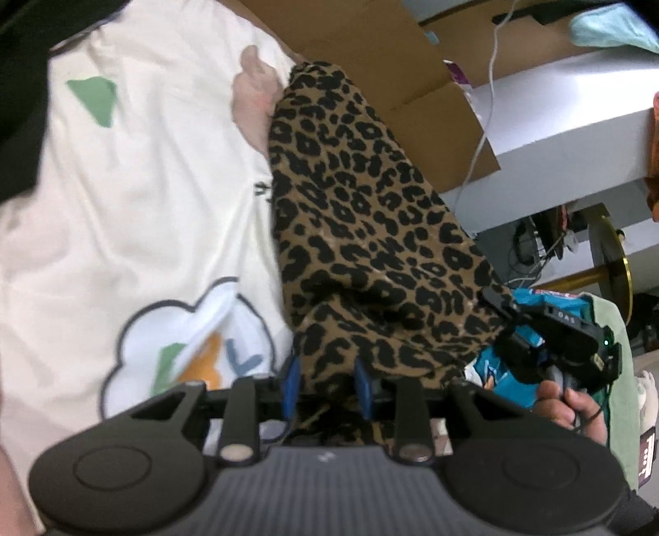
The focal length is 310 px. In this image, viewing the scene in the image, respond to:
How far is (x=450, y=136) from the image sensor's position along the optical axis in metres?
0.543

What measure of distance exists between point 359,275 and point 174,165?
16.0 cm

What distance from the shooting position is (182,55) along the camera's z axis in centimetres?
19.7

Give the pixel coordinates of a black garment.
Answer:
(17, 103)

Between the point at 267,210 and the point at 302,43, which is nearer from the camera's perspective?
the point at 267,210

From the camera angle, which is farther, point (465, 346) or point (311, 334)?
point (465, 346)

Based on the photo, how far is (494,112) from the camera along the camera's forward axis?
61.2 cm

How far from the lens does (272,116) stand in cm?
28.3

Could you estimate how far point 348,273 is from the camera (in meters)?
0.221

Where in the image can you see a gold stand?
(610, 264)

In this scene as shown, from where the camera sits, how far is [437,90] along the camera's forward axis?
0.467m

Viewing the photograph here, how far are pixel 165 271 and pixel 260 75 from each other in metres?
0.270

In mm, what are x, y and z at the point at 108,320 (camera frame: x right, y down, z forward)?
(-115, 17, 129)

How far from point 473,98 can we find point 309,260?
0.610 m

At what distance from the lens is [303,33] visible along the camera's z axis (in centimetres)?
41.4

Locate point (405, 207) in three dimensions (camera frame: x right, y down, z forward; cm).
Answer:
(8.1, -8.3, 29.4)

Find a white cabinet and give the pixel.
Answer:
(577, 124)

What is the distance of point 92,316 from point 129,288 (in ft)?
0.094

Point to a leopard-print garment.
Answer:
(371, 227)

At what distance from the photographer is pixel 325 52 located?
443mm

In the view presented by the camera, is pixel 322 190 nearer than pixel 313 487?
No

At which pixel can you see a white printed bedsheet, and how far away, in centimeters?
[144,186], 16.2 centimeters
